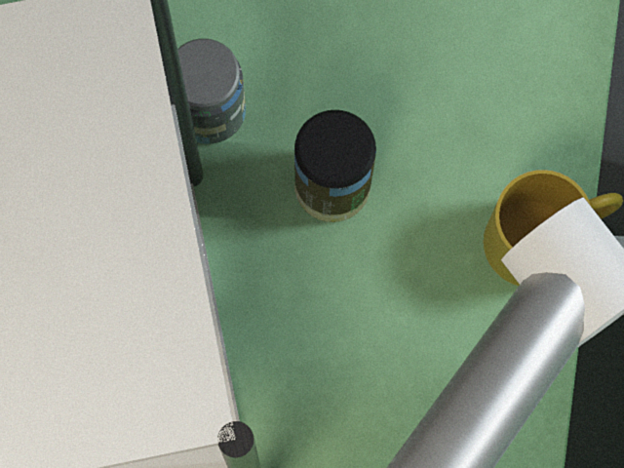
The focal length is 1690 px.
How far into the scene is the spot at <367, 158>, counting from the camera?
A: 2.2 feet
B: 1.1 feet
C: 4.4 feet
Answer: C
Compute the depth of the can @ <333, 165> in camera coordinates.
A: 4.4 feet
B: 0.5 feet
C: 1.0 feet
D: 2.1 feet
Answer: A
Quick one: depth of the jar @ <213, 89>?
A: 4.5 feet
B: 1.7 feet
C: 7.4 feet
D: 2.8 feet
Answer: A
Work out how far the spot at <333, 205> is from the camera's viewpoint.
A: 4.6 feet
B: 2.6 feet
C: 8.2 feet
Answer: A
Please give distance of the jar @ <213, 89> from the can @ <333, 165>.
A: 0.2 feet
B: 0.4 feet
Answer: B
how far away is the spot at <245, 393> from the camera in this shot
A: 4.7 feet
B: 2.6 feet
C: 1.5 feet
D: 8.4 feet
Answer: A
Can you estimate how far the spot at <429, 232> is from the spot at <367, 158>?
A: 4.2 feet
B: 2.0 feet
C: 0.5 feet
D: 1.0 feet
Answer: C
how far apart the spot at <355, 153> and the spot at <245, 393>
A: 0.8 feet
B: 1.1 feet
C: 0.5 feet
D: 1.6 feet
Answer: A
